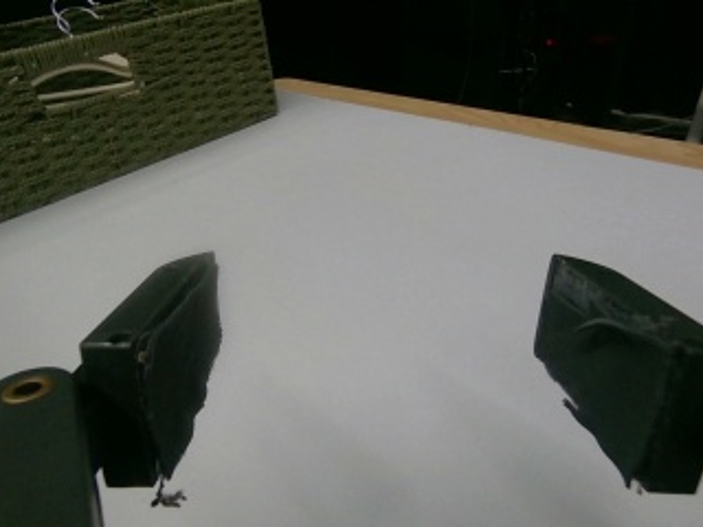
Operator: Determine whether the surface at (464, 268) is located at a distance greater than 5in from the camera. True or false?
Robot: True
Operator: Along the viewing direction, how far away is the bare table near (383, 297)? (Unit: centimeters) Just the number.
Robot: 26.4
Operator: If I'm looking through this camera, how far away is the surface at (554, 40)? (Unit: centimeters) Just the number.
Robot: 186.5
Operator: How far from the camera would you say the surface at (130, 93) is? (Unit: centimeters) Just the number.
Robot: 41.5
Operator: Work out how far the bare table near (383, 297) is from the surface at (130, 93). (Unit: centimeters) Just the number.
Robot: 31.2
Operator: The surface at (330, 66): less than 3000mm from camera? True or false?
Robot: True
